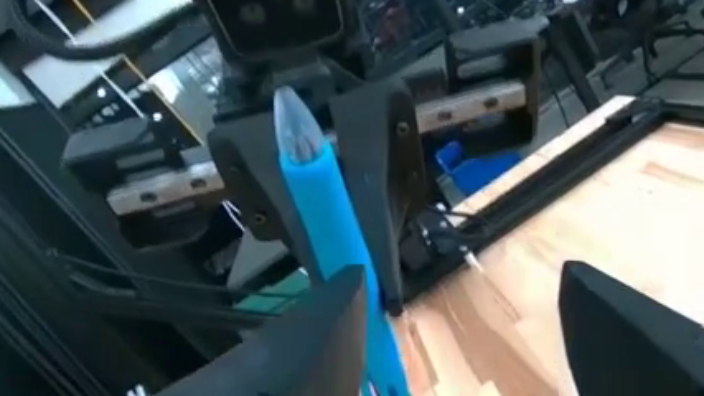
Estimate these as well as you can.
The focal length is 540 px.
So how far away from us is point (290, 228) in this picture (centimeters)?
Approximately 17.7 centimeters.
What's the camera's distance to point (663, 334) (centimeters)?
Approximately 6.8 centimeters.
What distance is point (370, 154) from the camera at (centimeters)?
Approximately 18.6 centimeters.
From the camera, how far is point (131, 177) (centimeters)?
Approximately 22.0 centimeters.
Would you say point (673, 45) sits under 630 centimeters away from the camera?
Yes.
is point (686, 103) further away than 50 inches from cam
No.
